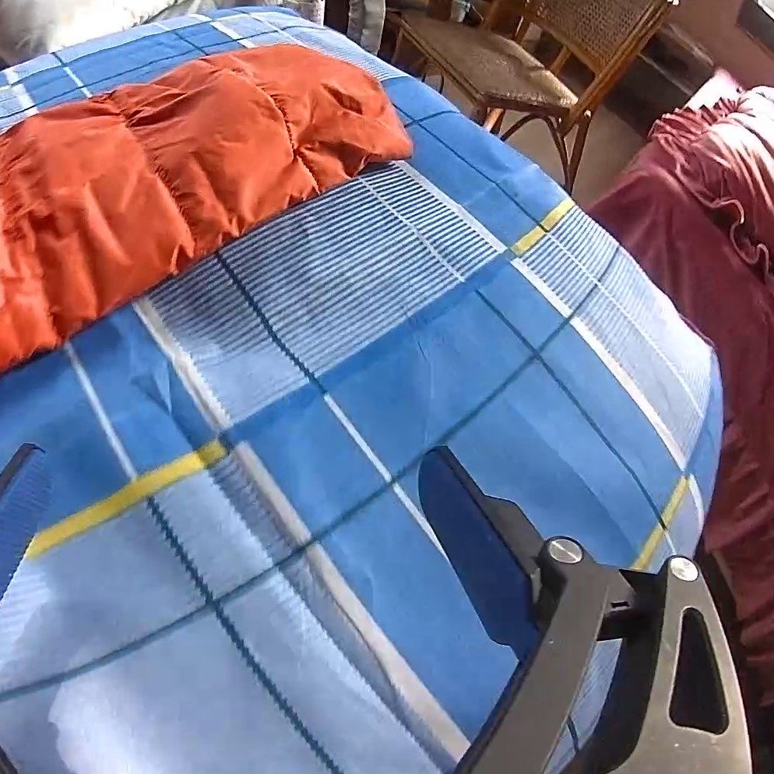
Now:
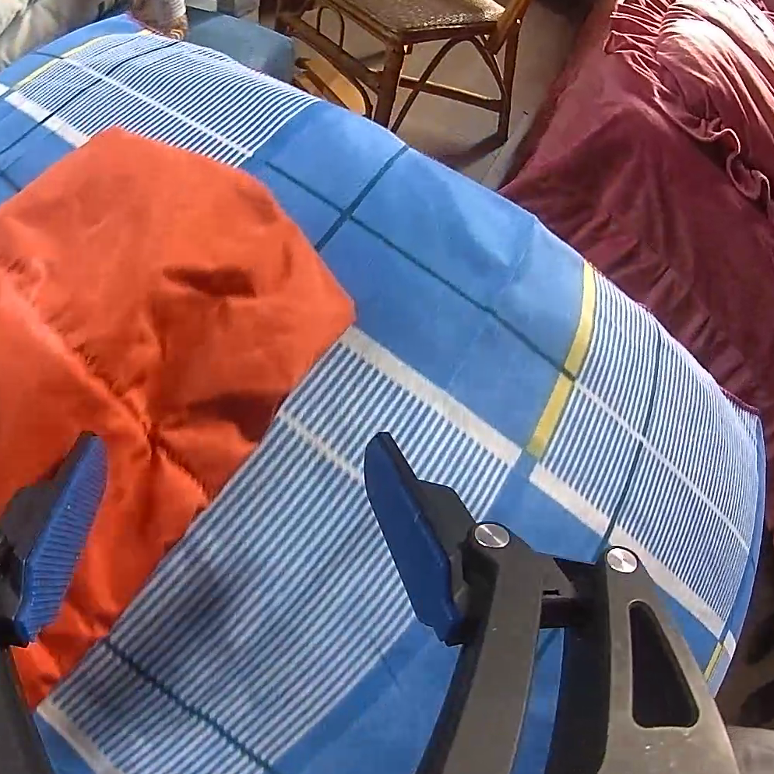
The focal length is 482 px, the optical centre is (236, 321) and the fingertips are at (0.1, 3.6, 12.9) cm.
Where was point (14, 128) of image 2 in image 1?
[216, 37]
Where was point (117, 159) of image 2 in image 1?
[297, 49]
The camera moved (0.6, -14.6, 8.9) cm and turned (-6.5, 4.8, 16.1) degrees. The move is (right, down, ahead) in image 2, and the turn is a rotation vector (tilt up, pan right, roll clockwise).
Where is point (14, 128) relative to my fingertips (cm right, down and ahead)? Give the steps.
Same point in image 1: (216, 37)
Lens distortion: too large to triangulate
Depth by eye ≈ 21.9 cm
Right of the camera ≈ -11.7 cm
Down from the camera ≈ -10.2 cm
Offset = (right, down, depth) - fingertips = (-11.7, -10.2, 21.9) - (0.1, 3.6, 12.9) = (-11.8, -13.8, 9.0) cm
Is that point where the fingertips would close? no
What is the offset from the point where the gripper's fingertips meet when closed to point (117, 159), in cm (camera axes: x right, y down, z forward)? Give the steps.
Same point in image 1: (297, 49)
Lens distortion: too large to triangulate
Depth by eye ≈ 16.0 cm
Right of the camera ≈ -4.2 cm
Down from the camera ≈ -5.7 cm
Offset = (right, down, depth) - fingertips = (-4.2, -5.7, 16.0) - (0.1, 3.6, 12.9) = (-4.3, -9.3, 3.1) cm
Is that point where the fingertips would close? no
